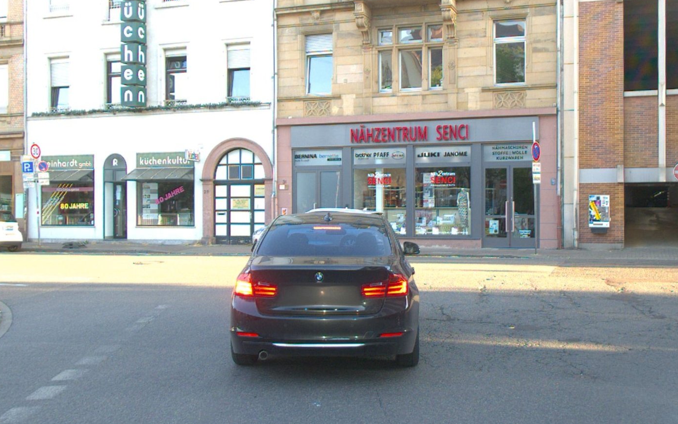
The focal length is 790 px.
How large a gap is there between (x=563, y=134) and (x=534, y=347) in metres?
19.4

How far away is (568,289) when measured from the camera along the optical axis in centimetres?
1317

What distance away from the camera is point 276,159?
30.4 meters

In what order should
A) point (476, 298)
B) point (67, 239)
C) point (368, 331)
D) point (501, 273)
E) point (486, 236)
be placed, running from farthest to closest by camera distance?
point (67, 239) > point (486, 236) > point (501, 273) > point (476, 298) > point (368, 331)

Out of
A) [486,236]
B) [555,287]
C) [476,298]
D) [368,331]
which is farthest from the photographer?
[486,236]

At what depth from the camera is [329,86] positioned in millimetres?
34882

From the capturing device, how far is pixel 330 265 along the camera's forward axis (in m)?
6.81

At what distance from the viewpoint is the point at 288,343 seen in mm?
6751

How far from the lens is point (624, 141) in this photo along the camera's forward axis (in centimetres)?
2595

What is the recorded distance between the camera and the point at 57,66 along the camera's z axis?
34.4 meters

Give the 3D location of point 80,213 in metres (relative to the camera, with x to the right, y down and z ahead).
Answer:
(-11.57, 0.08, 36.15)

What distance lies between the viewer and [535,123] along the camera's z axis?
24939mm

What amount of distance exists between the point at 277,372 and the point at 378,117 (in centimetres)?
2226

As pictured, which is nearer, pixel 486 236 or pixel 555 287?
pixel 555 287

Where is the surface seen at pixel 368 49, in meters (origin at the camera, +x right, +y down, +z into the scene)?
(1.09, -5.72, 29.08)

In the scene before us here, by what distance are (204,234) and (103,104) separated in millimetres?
6981

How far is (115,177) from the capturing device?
33634 millimetres

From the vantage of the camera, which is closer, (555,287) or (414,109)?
(555,287)

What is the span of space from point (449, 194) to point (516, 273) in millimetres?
15008

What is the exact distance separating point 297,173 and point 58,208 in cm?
1163

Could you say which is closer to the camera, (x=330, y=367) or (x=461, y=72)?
(x=330, y=367)

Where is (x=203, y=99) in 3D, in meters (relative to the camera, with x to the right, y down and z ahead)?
(-5.37, -4.24, 31.65)

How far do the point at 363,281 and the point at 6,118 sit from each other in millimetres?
32117
